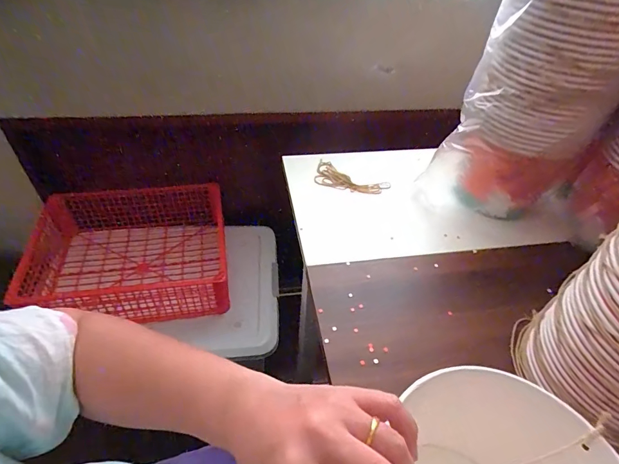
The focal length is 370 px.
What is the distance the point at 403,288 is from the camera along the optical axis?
19.36 inches

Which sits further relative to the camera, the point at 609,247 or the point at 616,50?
the point at 616,50

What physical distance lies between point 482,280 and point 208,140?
653 mm

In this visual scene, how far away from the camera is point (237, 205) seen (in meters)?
1.061

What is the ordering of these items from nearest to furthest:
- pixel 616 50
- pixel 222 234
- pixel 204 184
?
pixel 616 50, pixel 204 184, pixel 222 234

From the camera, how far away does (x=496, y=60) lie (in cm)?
50.3

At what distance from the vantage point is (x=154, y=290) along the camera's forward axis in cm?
92.6

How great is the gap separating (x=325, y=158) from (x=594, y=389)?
0.526 meters

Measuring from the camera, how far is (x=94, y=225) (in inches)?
41.88

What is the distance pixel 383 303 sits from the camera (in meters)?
0.473

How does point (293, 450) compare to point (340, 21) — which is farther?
point (340, 21)

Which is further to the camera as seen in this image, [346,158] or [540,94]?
[346,158]

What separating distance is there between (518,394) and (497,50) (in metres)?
0.438

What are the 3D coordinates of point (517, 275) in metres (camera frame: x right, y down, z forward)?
(0.297, 0.062, 0.522)

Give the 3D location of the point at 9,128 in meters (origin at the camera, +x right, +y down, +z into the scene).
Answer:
(-0.683, -0.236, 0.831)

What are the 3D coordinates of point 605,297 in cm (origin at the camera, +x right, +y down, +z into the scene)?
(25.8, 5.7, 31.7)

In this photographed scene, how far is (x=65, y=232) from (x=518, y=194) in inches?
44.00

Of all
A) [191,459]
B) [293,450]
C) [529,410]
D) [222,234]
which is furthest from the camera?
[222,234]

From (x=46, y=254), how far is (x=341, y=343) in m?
0.963

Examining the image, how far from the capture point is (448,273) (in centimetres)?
52.0

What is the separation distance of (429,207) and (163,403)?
0.497 metres

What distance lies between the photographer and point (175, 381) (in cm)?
29.2

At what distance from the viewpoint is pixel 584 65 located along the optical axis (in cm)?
43.2
